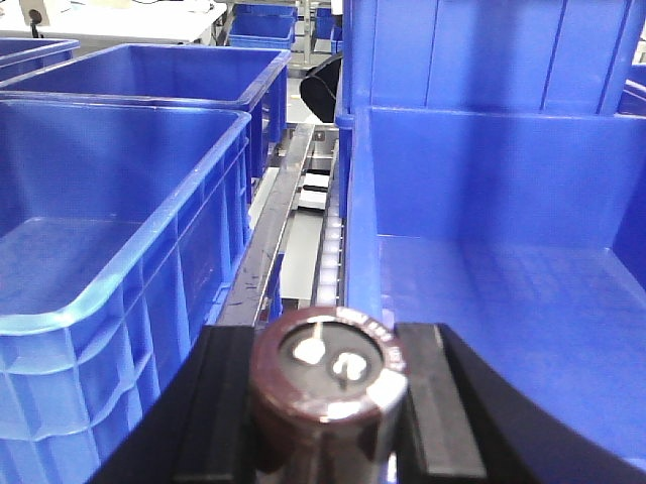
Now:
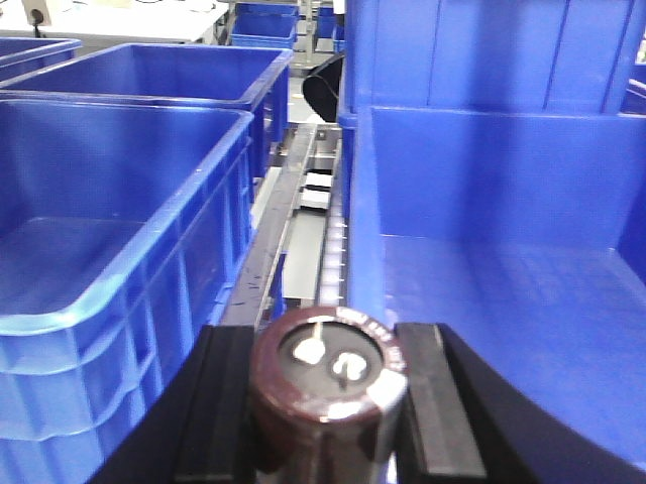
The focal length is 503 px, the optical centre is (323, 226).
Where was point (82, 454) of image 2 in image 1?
[79, 454]
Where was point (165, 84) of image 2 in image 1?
[163, 84]
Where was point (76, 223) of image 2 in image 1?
[73, 223]
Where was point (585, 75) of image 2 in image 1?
[582, 75]
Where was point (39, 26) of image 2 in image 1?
[37, 26]
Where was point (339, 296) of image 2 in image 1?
[336, 296]
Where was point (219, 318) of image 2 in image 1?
[216, 318]
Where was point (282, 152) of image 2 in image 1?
[280, 153]
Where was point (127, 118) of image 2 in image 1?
[125, 119]
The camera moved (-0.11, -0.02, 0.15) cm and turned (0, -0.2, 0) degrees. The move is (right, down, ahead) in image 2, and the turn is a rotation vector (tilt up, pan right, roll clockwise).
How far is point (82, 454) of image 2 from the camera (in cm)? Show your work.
In image 1: (79, 454)
Lens distortion: small
With the camera's turn undone = (79, 454) rotated by (0, 0.2, 0) degrees = (81, 454)
Disparity in x = 81 - 82 = -1 px, too small to triangulate
Depth ≈ 28.1 cm
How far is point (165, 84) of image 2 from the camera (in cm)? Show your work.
In image 1: (163, 84)
Lens distortion: small
With the camera's turn undone = (163, 84) rotated by (0, 0.2, 0) degrees = (165, 84)
Disparity in x = 165 - 165 = 0 px, too small to triangulate
Depth ≈ 105.0 cm
